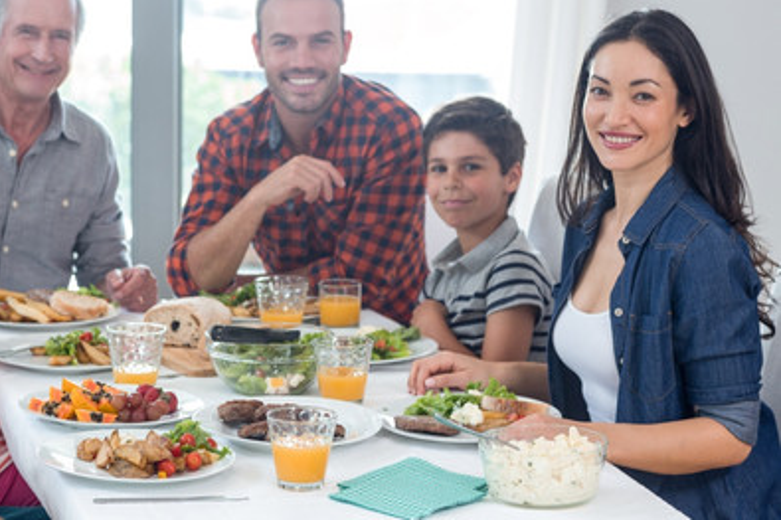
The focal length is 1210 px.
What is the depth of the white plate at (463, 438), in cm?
185.5
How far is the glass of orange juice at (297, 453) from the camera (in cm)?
156.7
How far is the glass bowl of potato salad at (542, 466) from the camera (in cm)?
151.7
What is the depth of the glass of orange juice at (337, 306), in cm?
254.7
